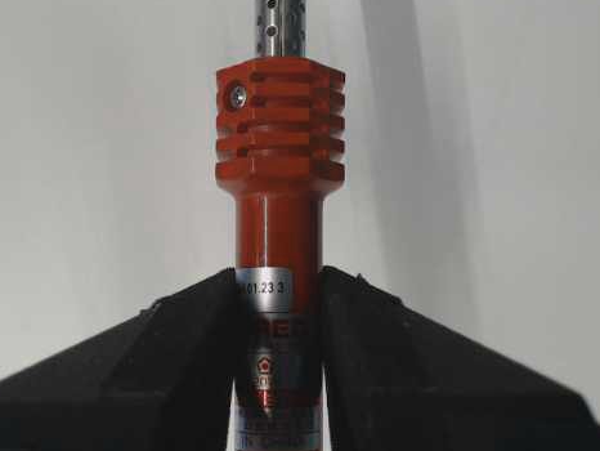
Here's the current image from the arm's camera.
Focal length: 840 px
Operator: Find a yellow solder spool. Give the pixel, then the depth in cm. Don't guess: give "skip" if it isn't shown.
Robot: skip
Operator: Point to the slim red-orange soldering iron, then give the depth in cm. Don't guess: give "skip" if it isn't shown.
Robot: (280, 303), 15.2 cm
